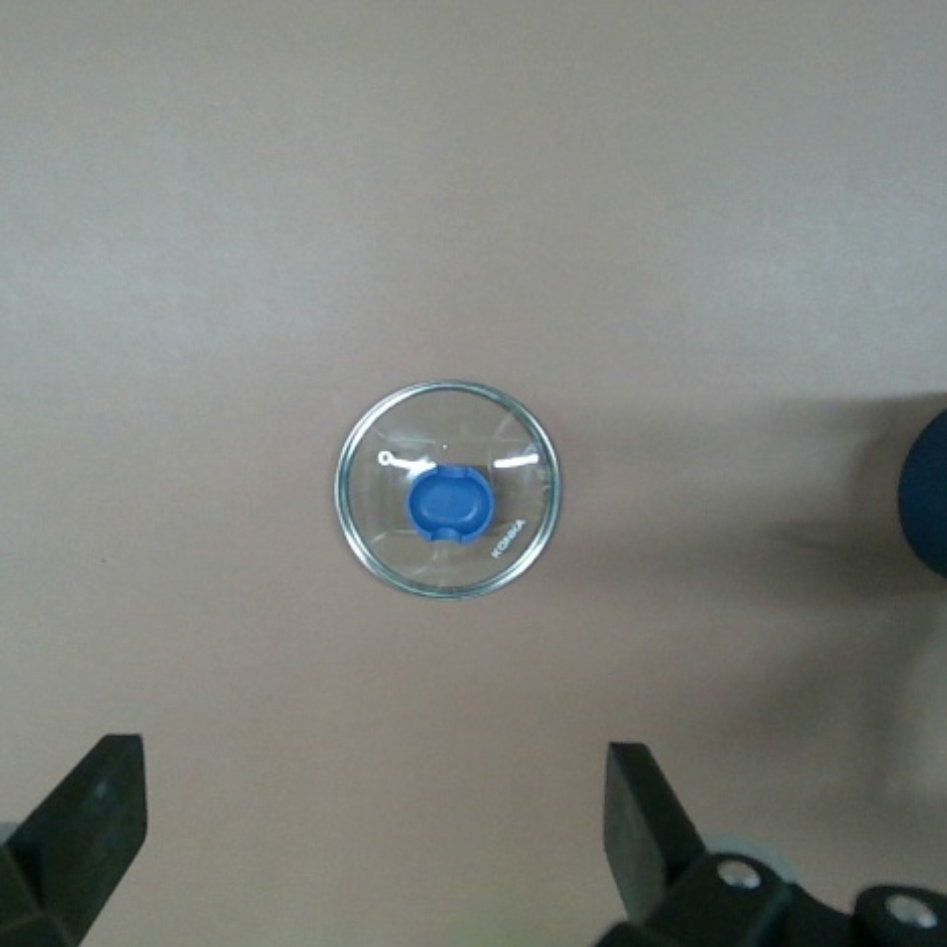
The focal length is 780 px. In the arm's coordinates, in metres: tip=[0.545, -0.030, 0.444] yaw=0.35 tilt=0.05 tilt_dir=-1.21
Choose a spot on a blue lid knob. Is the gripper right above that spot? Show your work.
Blue lid knob: at (452, 498)
Spot straight below the gripper: (411, 503)
Offset right in the picture ≈ 0.029 m
Offset up in the picture ≈ 0.003 m
Picture right, in the arm's axes = (cos(yaw), sin(yaw)) = (cos(0.35), sin(0.35)) = (0.939, 0.343)
Picture up, in the arm's axes = (-sin(yaw), cos(yaw)) = (-0.343, 0.939)
Move = offset right · picture right + offset up · picture up = 0.029 · (0.939, 0.343) + 0.003 · (-0.343, 0.939) = (0.026, 0.013) m
Target = tip + move = (0.545, -0.030) + (0.026, 0.013) = (0.571, -0.017) m
Distance to move = √(0.026² + 0.013²) = 0.029 m
Lined up (within 0.02 m)? 0.029 ≥ 0.02, so no
